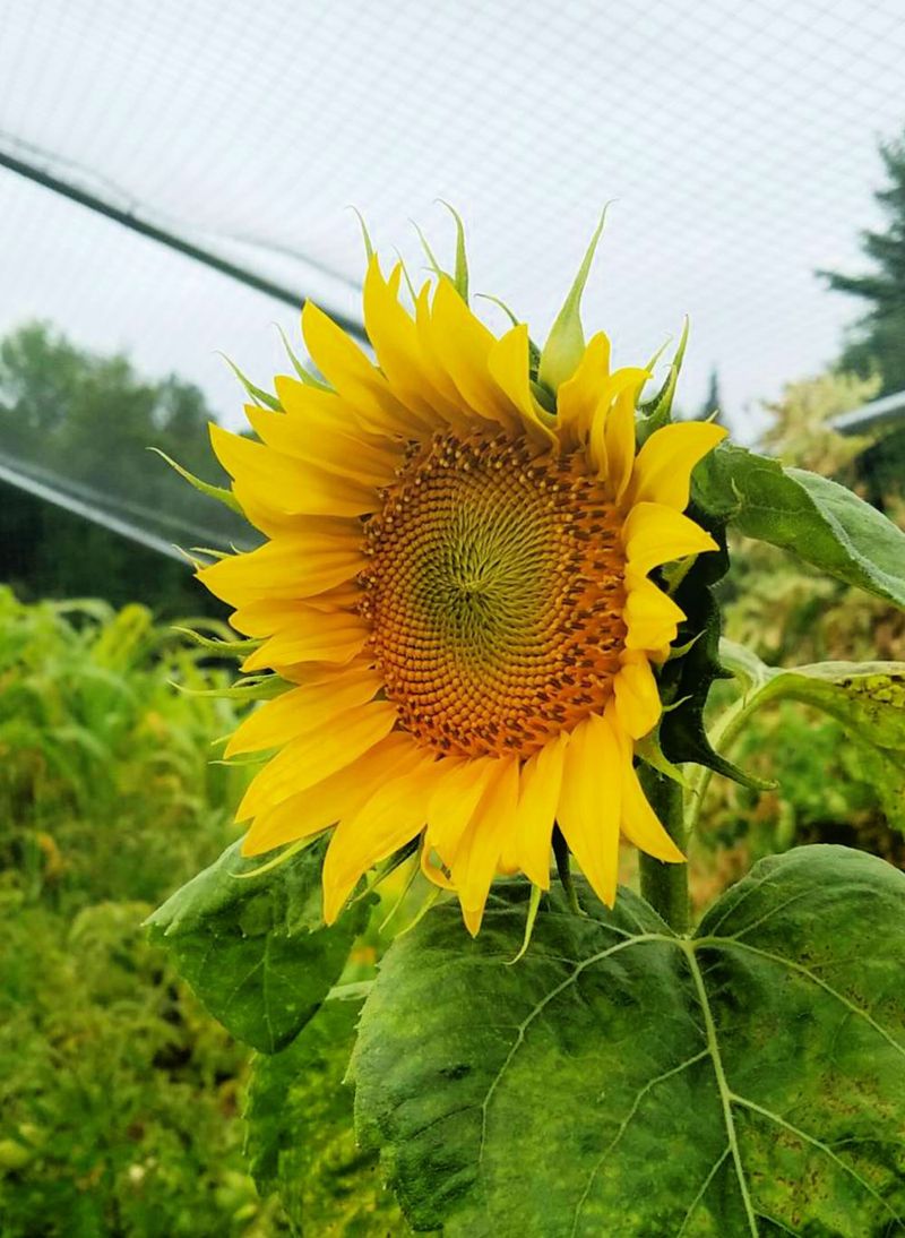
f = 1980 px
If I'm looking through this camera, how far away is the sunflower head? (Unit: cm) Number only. 77.0
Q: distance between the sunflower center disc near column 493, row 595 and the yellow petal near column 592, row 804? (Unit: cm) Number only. 11.0
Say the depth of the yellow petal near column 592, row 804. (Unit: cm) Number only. 69.2
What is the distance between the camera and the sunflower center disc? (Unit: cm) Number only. 76.7
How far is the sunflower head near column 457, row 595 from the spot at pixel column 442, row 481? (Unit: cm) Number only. 5.0
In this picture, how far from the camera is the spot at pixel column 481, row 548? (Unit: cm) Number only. 77.3
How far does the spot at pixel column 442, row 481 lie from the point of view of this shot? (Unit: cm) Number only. 78.8
